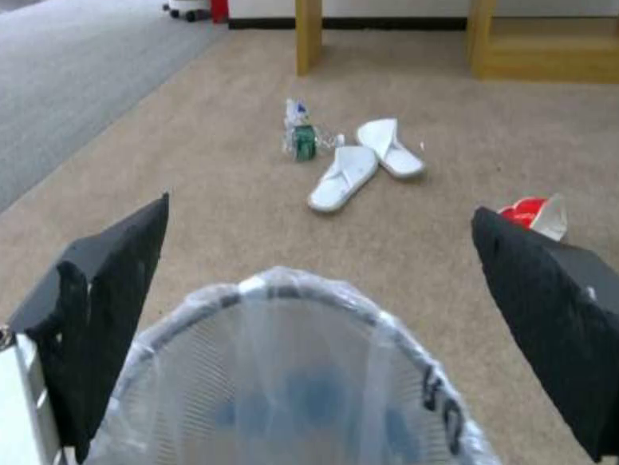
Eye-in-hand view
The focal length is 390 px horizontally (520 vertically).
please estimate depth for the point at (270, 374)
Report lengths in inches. 12.7 in.
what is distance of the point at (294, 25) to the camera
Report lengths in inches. 78.3 in.
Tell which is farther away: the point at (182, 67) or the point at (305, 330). The point at (182, 67).
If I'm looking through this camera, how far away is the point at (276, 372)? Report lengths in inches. 12.7 in.
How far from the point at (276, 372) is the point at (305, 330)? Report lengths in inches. 1.5 in.
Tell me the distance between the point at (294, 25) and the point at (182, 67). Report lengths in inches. 25.4 in.
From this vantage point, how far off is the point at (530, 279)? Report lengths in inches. 4.1 in.
